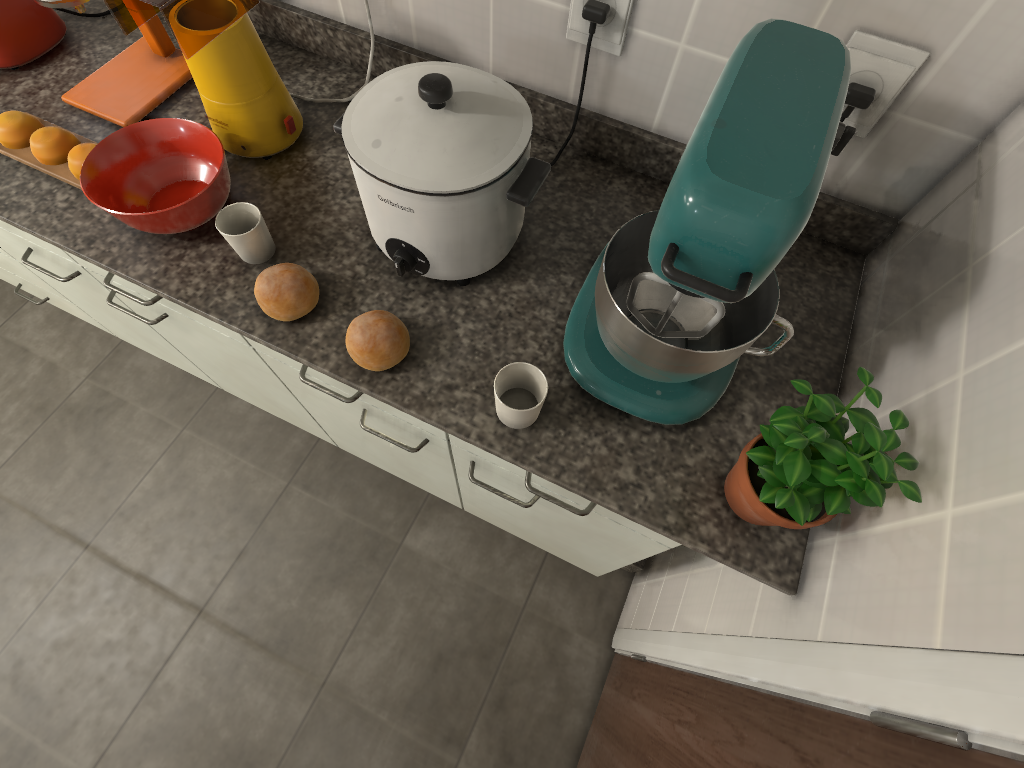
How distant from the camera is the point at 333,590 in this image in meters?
1.38

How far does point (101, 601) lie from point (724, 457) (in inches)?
63.54

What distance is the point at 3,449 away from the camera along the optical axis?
4.927 feet

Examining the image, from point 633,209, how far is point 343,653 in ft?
4.21

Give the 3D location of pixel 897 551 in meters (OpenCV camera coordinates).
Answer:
(0.371, 0.161, 0.481)

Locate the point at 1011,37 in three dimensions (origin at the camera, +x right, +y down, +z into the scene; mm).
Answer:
(563, -390, 563)

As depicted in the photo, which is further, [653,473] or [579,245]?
[579,245]

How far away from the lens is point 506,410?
2.043 feet

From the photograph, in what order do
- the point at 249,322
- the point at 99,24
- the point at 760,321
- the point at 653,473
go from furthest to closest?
the point at 99,24, the point at 249,322, the point at 653,473, the point at 760,321

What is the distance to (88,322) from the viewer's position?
155.4 cm

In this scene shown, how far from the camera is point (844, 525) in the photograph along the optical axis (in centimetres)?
58.0

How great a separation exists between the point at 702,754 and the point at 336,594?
1012 mm

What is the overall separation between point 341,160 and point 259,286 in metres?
0.31

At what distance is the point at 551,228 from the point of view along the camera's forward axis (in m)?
0.83

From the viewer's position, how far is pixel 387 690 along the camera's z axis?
128.4 cm

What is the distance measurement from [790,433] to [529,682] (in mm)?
1123

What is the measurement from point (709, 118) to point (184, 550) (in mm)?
1618

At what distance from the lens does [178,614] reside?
1.34 m

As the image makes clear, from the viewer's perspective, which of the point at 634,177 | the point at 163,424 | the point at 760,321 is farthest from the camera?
the point at 163,424

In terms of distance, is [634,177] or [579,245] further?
[634,177]

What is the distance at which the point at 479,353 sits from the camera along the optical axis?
72.7 centimetres

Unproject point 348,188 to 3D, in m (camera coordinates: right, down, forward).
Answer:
(-0.278, -0.333, 0.851)
